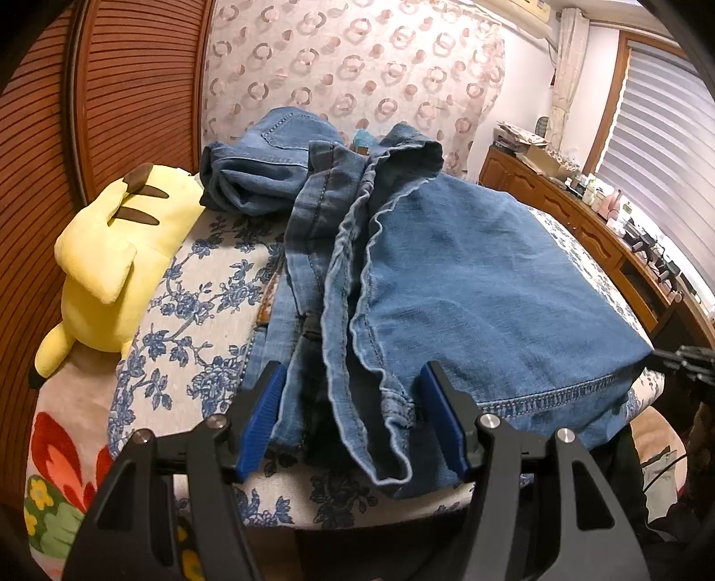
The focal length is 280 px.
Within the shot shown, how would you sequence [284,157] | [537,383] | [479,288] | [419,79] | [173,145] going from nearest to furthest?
[537,383], [479,288], [284,157], [173,145], [419,79]

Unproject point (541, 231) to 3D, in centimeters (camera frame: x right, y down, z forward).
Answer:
(22.1, -7.7, 26.5)

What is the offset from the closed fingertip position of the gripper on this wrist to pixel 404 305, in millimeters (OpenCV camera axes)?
(28, -30, 22)

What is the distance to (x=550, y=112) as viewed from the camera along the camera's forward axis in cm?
146.6

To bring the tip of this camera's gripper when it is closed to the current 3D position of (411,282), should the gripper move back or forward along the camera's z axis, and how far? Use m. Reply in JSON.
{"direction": "forward", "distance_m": 0.040}

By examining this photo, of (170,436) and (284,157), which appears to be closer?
(170,436)

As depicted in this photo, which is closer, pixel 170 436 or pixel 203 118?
pixel 170 436

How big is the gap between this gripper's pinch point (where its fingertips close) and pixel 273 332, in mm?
43

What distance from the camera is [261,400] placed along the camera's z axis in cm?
8.9

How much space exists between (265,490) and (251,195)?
204mm

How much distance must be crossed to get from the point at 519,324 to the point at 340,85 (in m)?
2.075

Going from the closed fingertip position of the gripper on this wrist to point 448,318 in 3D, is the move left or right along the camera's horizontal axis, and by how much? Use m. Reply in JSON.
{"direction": "right", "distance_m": 0.054}

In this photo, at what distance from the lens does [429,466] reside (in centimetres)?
9.5

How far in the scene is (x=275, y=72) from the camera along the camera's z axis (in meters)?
1.399

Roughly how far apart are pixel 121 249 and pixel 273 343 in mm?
350

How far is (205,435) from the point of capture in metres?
0.065

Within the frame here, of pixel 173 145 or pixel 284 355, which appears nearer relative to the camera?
pixel 284 355

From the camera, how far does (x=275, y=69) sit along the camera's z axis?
1.383 meters

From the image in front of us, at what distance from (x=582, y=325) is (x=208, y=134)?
7.761 feet

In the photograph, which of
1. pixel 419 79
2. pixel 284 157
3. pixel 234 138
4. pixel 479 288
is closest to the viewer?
pixel 479 288

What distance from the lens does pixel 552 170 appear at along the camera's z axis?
1.366m

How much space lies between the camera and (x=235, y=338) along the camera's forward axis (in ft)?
0.499

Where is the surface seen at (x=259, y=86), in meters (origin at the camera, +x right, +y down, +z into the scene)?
(-0.681, -1.505, 1.454)

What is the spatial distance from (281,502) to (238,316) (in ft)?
0.373

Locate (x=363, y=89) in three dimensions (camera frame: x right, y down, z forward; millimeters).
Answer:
(63, -1508, 1583)

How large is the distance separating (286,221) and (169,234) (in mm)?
315

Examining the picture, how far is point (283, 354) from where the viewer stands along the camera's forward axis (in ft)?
0.399
